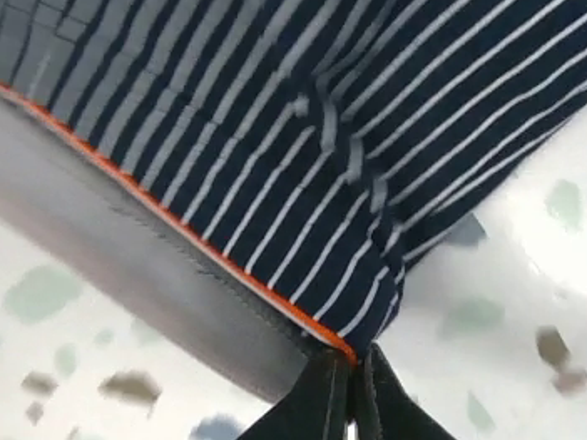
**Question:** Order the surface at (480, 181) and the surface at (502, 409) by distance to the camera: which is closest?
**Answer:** The surface at (480, 181).

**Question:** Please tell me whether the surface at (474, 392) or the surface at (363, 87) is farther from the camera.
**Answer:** The surface at (474, 392).

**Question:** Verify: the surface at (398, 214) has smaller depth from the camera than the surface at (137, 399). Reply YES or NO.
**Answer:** YES.

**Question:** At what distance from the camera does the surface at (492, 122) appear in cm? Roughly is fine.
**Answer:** About 15 cm.

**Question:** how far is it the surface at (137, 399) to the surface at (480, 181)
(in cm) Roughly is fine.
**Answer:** About 13 cm.

